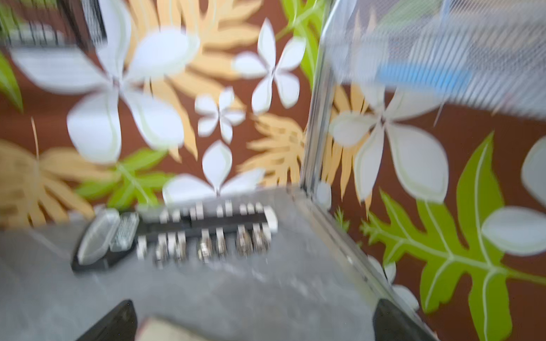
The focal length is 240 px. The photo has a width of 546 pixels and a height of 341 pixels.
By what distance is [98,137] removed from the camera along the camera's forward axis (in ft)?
1.273

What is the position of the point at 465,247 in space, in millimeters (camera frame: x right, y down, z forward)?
(221, 84, 293)

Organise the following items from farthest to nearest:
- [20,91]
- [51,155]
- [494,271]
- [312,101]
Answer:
[312,101], [51,155], [20,91], [494,271]

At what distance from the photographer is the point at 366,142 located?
423mm

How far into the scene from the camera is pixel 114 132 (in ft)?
1.291

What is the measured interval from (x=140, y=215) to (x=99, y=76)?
0.224 metres

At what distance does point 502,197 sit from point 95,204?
604mm

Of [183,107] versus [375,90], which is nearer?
[375,90]

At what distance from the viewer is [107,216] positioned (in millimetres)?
393

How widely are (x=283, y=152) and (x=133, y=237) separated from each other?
0.339m

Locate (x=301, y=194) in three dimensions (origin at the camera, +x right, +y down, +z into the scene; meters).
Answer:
(0.063, 0.053, 0.557)

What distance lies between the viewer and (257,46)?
1.393 feet

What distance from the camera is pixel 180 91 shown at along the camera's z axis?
1.335 ft

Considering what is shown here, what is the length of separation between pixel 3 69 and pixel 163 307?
15.13 inches

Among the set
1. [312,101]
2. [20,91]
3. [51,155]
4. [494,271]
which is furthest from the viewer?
[312,101]

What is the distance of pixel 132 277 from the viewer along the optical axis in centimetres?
31.8

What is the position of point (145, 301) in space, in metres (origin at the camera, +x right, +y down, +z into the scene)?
(-0.168, 0.161, 0.291)

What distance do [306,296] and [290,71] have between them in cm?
37.1

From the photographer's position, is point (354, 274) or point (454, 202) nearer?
point (454, 202)

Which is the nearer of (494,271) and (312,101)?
(494,271)

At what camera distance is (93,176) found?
411mm

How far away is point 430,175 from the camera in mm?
324

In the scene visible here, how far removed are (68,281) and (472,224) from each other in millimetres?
514
